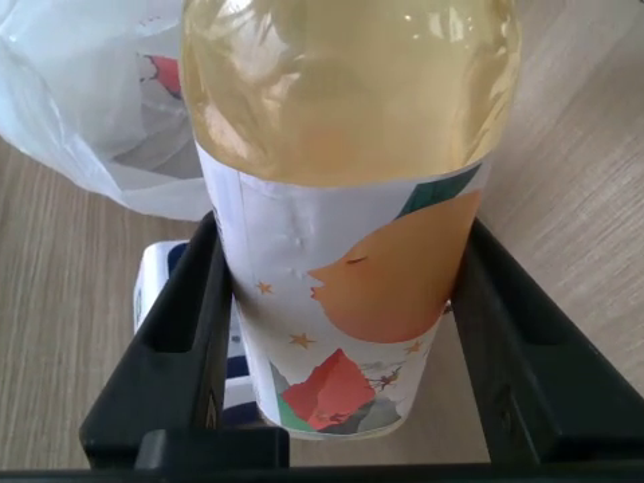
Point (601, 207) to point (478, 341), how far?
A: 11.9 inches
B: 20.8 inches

A: 11.9 inches

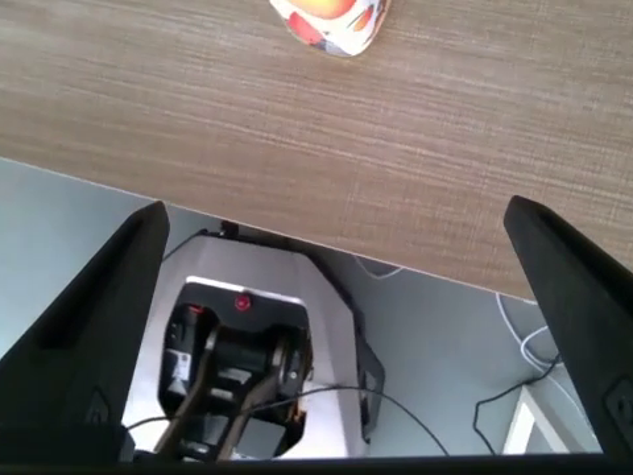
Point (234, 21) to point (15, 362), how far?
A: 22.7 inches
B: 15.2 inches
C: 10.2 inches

C: 10.2 inches

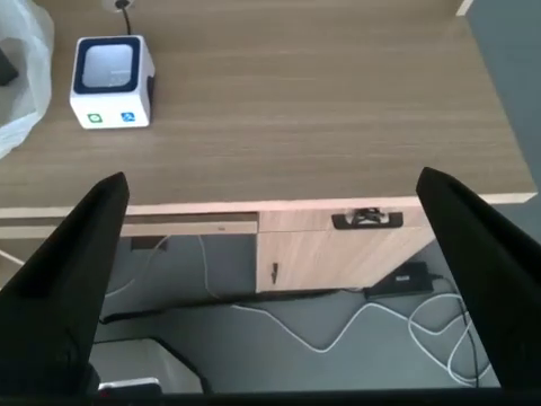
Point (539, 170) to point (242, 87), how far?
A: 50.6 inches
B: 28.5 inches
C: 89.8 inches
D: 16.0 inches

A: 50.6 inches

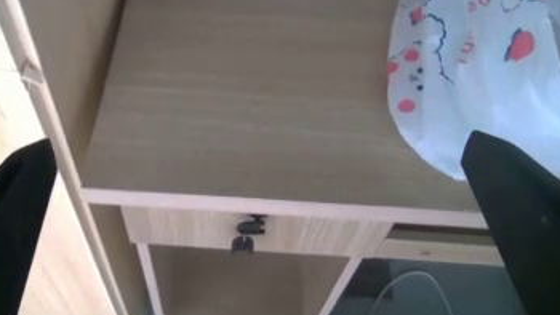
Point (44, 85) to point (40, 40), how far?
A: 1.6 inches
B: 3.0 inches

A: 1.6 inches

